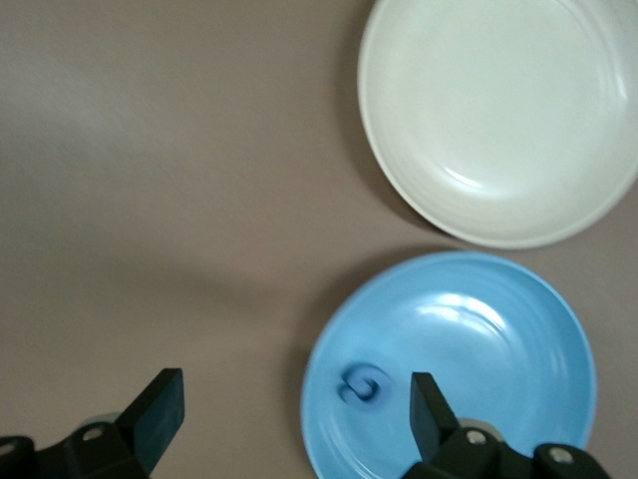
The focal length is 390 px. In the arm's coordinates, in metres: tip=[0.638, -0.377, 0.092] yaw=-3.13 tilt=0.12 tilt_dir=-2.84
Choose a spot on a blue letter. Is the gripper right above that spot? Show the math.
Blue letter: at (362, 385)
Going straight down, the gripper lands at: (290, 329)
Gap right in the image: about 0.047 m
Gap up in the image: about -0.038 m
Image right, in the arm's axes = (cos(yaw), sin(yaw)) = (cos(-3.13), sin(-3.13)) = (-1.000, -0.012)
Image up, in the arm's axes = (-sin(yaw), cos(yaw)) = (0.012, -1.000)
Move = gap right * image right + gap up * image up = 0.047 * (-1.000, -0.012) + (-0.038) * (0.012, -1.000) = (-0.047, 0.037) m
Target = tip + move = (0.638, -0.377) + (-0.047, 0.037) = (0.591, -0.340) m
Length of the move = sqrt((-0.047)^2 + 0.037^2) = 0.060 m
Lined up (within 0.02 m)? 0.060 >= 0.02, so no
